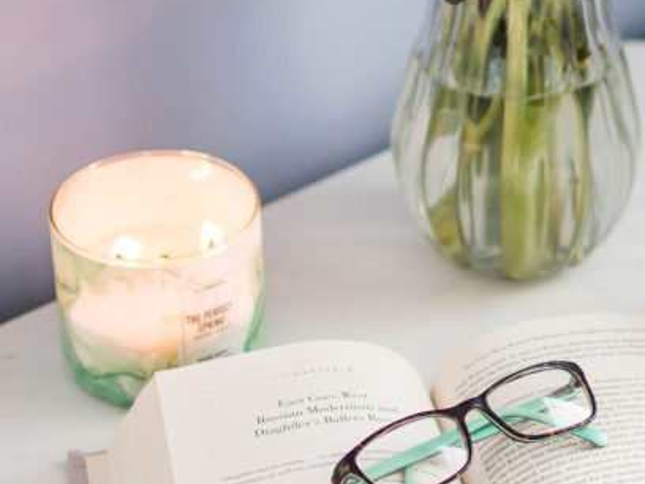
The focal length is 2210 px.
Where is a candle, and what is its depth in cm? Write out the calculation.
Pixel: (155, 268)
Edge pixels: (108, 397), (198, 154)
Apparent span = sqrt((198 - 108)^2 + (397 - 154)^2) = 259 px
True span ≈ 11.6 cm
Distance from the camera = focal length * true span / apparent span = 2210 * 11.6 / 259 = 99.0 cm
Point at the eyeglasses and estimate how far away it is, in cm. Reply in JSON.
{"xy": [456, 435], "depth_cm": 92.6}
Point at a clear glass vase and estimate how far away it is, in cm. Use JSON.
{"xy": [519, 90], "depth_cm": 103.9}
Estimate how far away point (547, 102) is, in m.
1.046
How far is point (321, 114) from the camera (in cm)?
121.2
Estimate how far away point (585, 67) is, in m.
1.061
